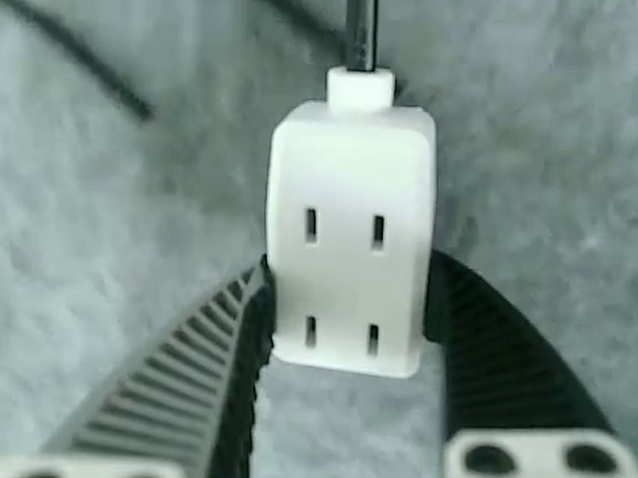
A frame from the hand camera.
### Quick one: is the white outlet socket at (350, 173) under 0.014 m wide? Answer yes or no.
no

### How big is the white outlet socket at (350, 173) along its longest side?
0.056 m

### what depth is the white outlet socket at (350, 173) at
0.105 m

